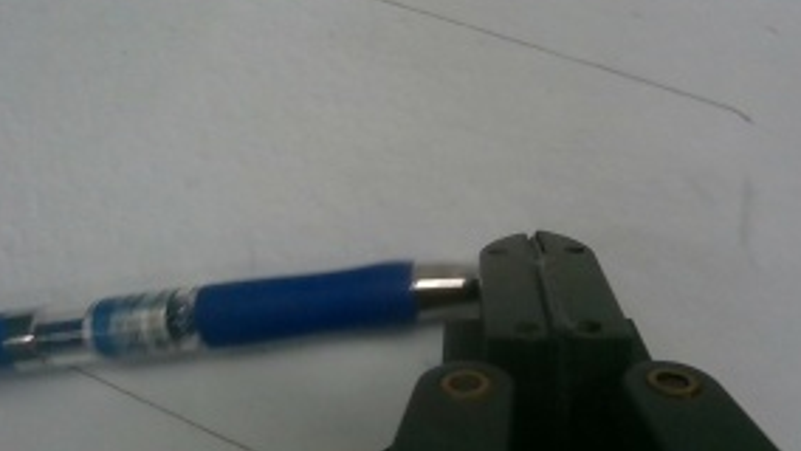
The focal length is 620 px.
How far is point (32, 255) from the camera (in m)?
0.13
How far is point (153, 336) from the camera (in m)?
0.12
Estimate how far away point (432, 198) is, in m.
0.12
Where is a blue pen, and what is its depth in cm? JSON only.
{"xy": [241, 314], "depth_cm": 11.3}
